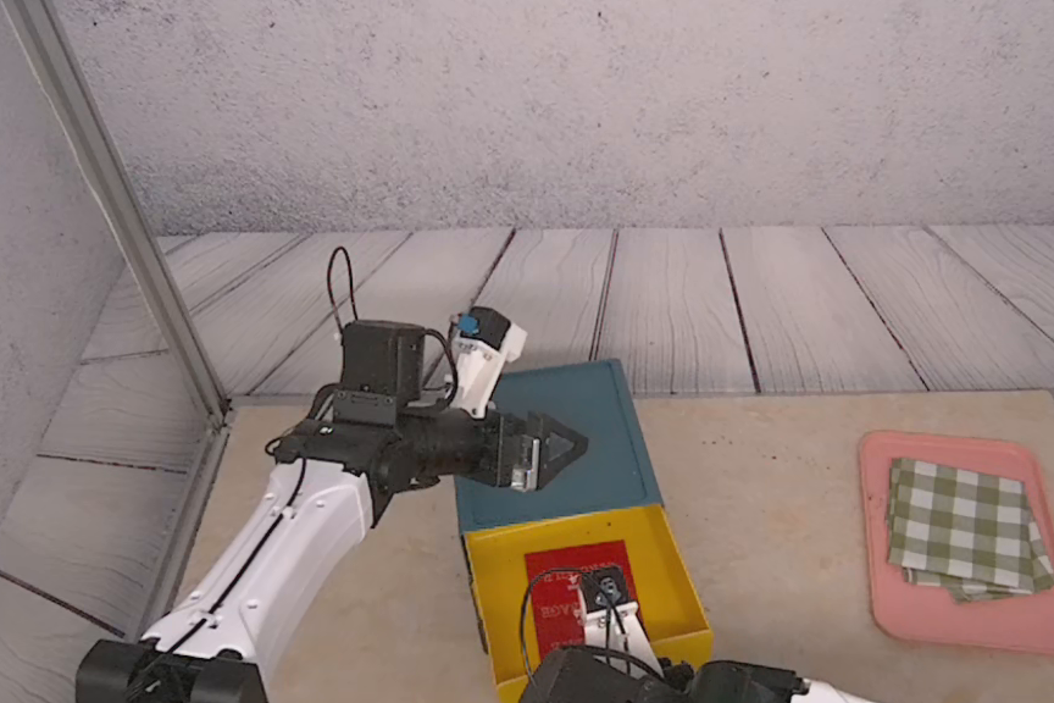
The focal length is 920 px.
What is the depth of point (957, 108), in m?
0.97
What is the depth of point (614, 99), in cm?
96.1
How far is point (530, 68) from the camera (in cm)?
94.2
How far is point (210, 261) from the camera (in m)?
1.11
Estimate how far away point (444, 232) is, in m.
1.09
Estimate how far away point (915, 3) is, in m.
0.89
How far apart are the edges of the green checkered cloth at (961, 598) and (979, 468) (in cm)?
17.8
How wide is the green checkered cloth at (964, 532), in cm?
18.3
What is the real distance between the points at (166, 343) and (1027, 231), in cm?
105.8
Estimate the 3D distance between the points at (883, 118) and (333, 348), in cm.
72.4
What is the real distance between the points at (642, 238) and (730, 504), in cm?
33.8
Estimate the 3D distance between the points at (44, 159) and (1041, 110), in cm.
102.4
